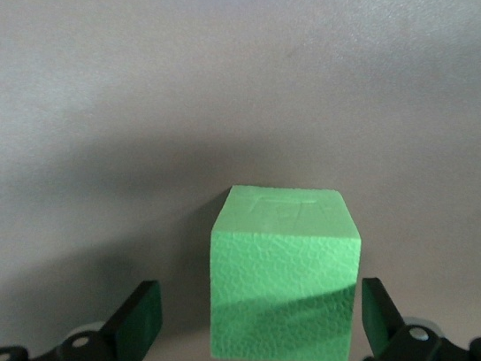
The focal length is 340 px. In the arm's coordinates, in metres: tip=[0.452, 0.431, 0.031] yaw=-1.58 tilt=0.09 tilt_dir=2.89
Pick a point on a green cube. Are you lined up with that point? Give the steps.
Green cube: at (285, 286)
Going straight down, the gripper lands at: (262, 283)
Offset right in the picture ≈ 0.011 m
Offset up in the picture ≈ 0.012 m
Picture right, in the arm's axes = (cos(yaw), sin(yaw)) = (cos(-1.58), sin(-1.58)) = (-0.009, -1.000)
Picture up, in the arm's axes = (-sin(yaw), cos(yaw)) = (1.000, -0.009)
Move = offset right × picture right + offset up × picture up = 0.011 × (-0.009, -1.000) + 0.012 × (1.000, -0.009) = (0.012, -0.011) m
Target = tip + move = (0.452, 0.431) + (0.012, -0.011) = (0.464, 0.420) m
Length of the move = √(0.012² + (-0.011)²) = 0.016 m
Lined up (within 0.02 m)? 0.016 < 0.02, so yes
